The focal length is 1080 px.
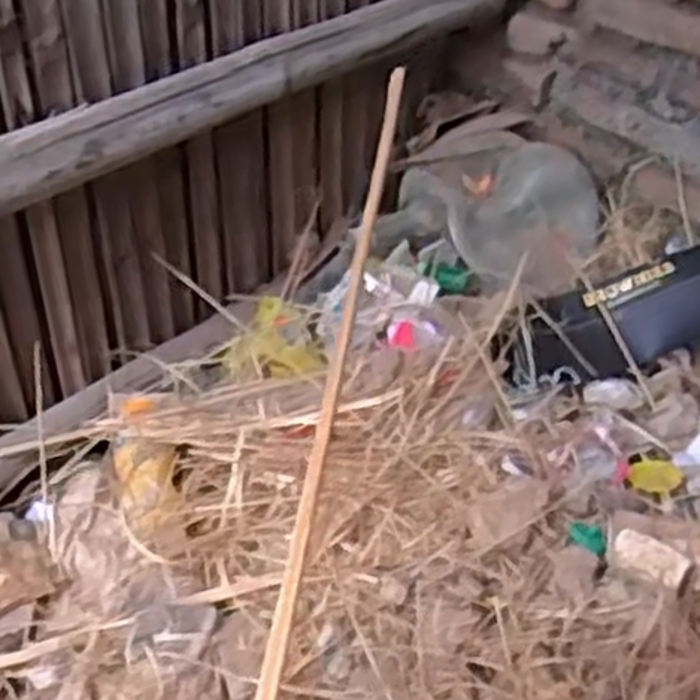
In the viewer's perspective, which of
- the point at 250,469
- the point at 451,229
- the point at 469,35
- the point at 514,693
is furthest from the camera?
the point at 469,35

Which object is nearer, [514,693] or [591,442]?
[514,693]

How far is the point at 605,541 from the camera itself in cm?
101.3

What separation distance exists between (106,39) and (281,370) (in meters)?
0.38

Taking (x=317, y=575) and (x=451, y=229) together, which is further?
(x=451, y=229)

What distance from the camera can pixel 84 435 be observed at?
106.8 centimetres

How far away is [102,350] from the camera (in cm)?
115.6

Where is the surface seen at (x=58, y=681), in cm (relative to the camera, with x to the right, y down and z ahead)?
(-25.3, 28.9, 93.2)

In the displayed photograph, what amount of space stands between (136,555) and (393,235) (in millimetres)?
563

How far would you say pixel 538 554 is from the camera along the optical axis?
100.9 centimetres

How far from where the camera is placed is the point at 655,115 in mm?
1360

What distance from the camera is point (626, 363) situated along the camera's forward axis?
120.0 cm

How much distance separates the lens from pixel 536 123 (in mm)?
1478

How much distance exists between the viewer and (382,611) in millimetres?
976

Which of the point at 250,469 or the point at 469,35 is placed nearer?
the point at 250,469

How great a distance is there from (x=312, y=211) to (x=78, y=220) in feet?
1.22

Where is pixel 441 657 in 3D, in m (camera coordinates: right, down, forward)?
(0.080, 0.271, 0.939)

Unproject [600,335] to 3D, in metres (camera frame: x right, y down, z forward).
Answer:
(0.279, -0.016, 1.196)

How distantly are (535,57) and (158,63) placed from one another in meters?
0.59

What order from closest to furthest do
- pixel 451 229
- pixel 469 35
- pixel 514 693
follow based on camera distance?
pixel 514 693 → pixel 451 229 → pixel 469 35

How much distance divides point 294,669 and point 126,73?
0.58 metres

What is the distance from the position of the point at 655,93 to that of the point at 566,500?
57.7cm

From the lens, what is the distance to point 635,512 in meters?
1.05
